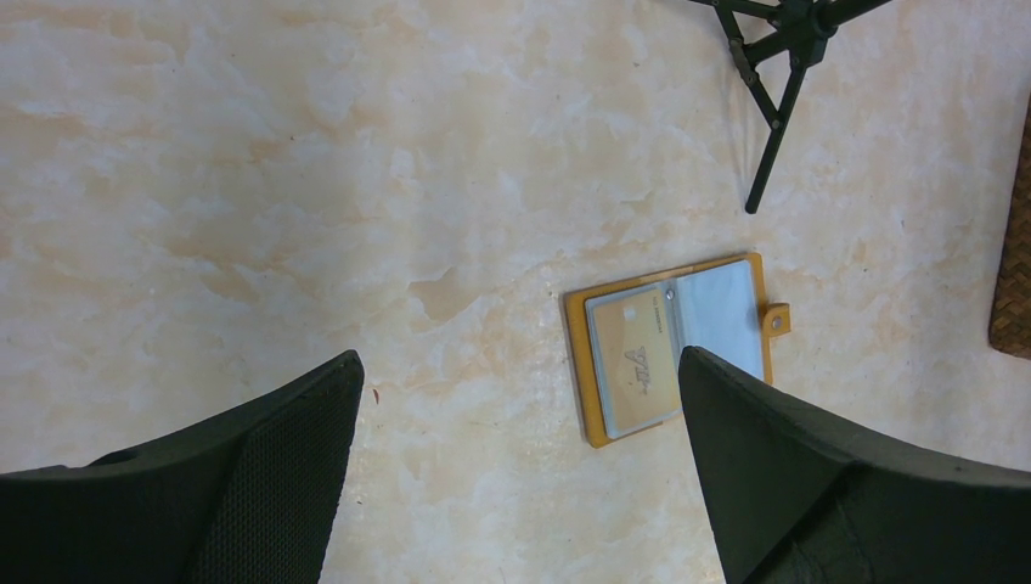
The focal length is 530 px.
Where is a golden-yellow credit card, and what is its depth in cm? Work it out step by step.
Location: (627, 321)
Edge pixels: (626, 291), (648, 425)
Apparent size = sqrt((648 - 626)^2 + (425 - 291)^2) = 136 px
Physical size ≈ 9.3 cm
Depth = focal length * physical size / apparent size = 530 * 9.3 / 136 = 36.2 cm
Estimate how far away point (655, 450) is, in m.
0.372
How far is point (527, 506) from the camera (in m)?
0.339
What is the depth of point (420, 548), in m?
0.316
